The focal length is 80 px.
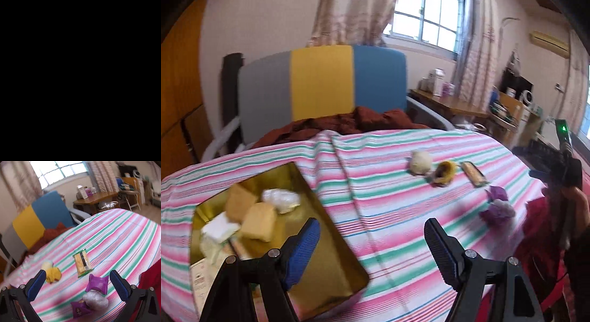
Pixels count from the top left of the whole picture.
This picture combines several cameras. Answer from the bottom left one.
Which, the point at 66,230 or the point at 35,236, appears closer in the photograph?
the point at 66,230

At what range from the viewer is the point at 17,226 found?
2.443ft

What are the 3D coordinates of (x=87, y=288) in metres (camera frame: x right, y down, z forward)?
(0.021, 0.130, 0.183)

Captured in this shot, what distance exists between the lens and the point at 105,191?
1058 millimetres

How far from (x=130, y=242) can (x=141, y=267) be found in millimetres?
115

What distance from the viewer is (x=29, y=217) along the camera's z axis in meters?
0.774

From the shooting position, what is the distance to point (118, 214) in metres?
0.430

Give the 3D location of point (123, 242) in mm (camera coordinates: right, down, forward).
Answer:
(175, 2, 275)

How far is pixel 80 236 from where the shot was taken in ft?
1.336

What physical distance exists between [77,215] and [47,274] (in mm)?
604

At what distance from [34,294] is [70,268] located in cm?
23.3

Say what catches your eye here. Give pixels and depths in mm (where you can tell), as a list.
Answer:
- purple wrapper (97, 283): 178 mm
- green-edged snack bar (82, 263): 260 mm
- cream ball (46, 265): 296 mm
- clear wrapped ball (95, 299)

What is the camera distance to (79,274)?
240mm

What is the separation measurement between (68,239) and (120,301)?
1.243ft

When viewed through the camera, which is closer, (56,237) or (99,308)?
(99,308)

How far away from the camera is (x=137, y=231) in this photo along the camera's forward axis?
0.282 m

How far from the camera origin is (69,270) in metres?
0.277

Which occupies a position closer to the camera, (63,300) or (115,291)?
(115,291)
